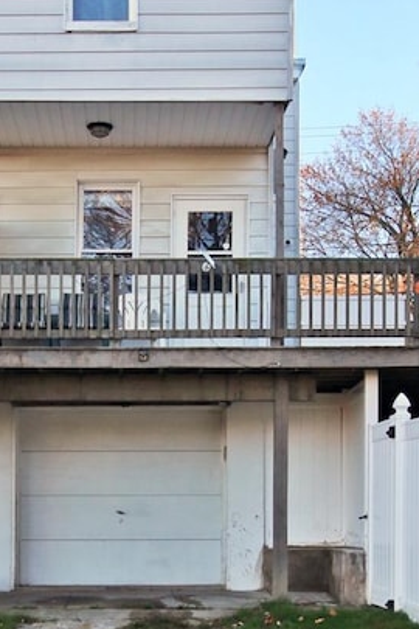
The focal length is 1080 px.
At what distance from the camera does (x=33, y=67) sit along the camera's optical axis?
1144 cm

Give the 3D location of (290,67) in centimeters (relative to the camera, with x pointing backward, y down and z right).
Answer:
(-1137, -253, 84)

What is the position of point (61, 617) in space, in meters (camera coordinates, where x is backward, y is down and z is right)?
(-10.03, 2.85, -1.39)

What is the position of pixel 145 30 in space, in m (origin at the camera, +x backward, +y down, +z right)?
(-11.58, -2.97, -0.68)

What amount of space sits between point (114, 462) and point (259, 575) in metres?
2.12

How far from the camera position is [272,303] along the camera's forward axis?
35.9ft

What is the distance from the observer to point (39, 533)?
12321 mm

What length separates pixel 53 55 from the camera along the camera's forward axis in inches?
452

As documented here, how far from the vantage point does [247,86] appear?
11.4 m

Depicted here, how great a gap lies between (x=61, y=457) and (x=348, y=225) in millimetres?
19306

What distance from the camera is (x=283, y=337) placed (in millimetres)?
11032

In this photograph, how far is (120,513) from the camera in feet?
40.6

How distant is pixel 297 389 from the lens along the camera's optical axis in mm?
11423

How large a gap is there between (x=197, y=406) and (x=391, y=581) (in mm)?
3971

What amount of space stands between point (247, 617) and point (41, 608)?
212cm

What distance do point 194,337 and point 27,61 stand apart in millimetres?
3486

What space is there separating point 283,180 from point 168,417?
3.01 meters

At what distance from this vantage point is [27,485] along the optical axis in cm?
1237
